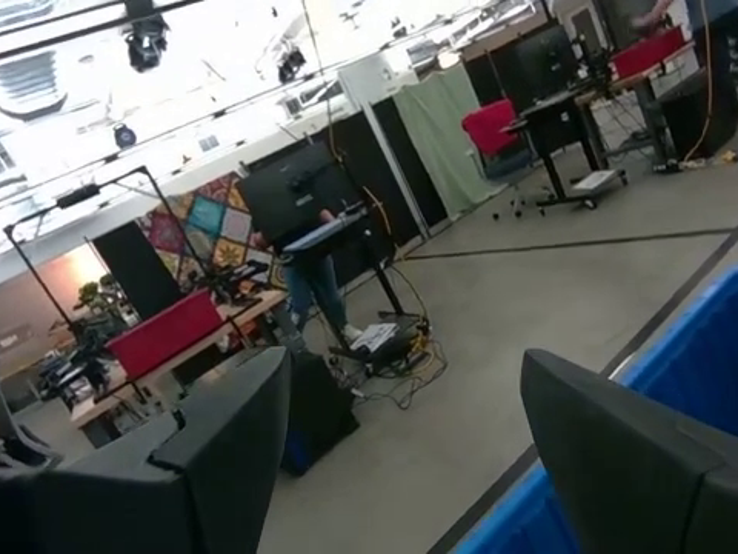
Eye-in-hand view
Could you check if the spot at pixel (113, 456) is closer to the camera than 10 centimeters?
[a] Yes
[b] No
a
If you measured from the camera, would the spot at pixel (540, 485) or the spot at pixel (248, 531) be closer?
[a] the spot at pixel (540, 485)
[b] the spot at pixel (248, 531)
b
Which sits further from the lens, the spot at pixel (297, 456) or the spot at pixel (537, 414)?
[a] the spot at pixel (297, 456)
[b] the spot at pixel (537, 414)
a
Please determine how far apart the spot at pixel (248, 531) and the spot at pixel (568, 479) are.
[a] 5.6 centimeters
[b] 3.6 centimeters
a
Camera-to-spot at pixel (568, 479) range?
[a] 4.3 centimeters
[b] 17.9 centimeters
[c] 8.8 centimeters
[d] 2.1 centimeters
c
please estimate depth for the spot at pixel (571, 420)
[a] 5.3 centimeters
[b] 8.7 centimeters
b
